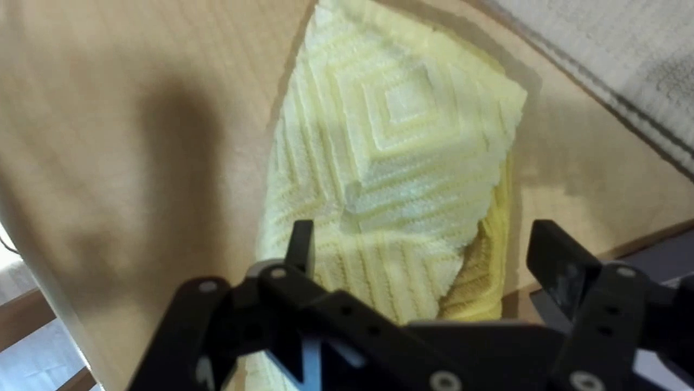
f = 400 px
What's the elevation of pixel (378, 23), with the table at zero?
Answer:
~1.2 in
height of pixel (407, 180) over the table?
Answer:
~1.9 in
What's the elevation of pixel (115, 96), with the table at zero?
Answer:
~0.0 in
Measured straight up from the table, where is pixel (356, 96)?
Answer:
~1.4 in
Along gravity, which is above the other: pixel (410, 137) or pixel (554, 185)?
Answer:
pixel (410, 137)
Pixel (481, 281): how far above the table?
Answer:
~1.4 in
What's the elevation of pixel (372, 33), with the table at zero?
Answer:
~1.2 in
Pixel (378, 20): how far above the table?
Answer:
~1.2 in
